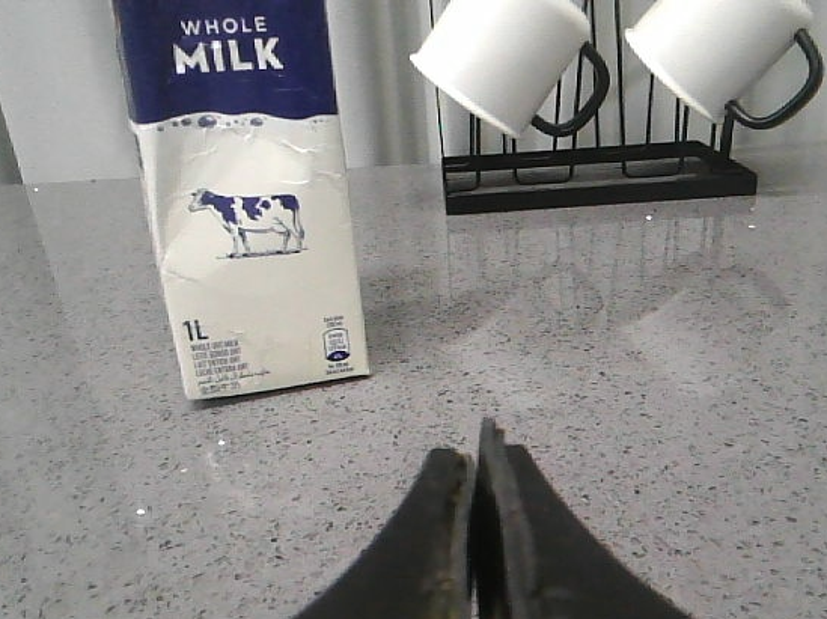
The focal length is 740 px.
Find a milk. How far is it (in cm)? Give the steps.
Position in the image: (228, 76)
Edge pixels: (146, 201), (343, 175)
Size in pixels = √((343 - 146)² + (201 - 175)²) = 199 px
Real size ≈ 7.0 cm
Depth = focal length · real size / size in pixels = 740 · 7.0 / 199 = 26.0 cm
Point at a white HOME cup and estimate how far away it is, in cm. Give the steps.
Position in the image: (707, 48)
Edge pixels: (645, 64), (821, 64)
Size in pixels = 821 - 645 = 176 px
Real size ≈ 10.9 cm
Depth = focal length · real size / size in pixels = 740 · 10.9 / 176 = 45.8 cm
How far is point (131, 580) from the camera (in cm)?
21.9
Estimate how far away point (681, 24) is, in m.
0.470
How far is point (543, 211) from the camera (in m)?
0.537
